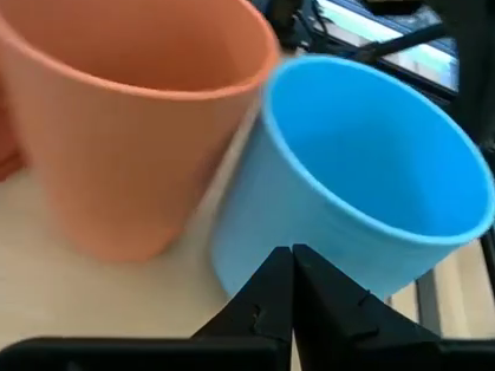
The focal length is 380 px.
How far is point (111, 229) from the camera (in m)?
0.145
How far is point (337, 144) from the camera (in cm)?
18.1
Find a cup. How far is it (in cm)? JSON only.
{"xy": [139, 59], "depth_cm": 15.2}
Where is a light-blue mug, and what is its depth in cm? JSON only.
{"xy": [363, 183], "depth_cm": 18.5}
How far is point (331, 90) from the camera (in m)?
0.161
